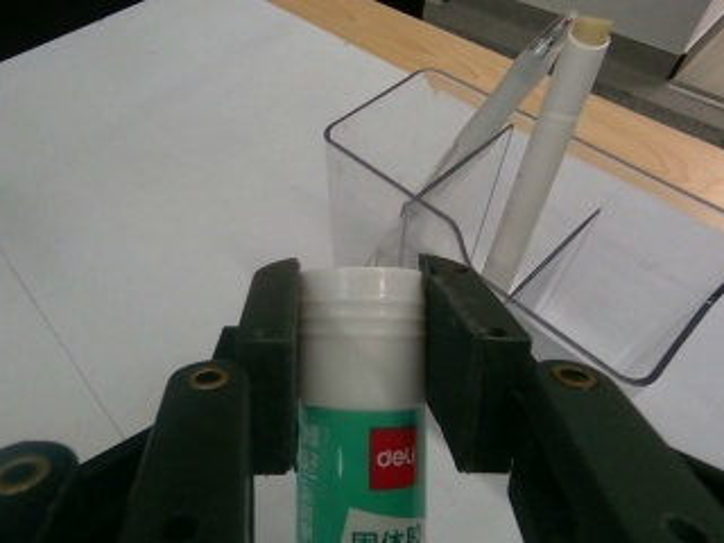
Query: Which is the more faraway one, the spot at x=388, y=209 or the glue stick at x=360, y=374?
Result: The farther one is the spot at x=388, y=209.
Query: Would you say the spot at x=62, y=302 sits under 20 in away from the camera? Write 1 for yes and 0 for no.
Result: 1
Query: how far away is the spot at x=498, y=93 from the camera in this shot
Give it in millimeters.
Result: 178 mm.
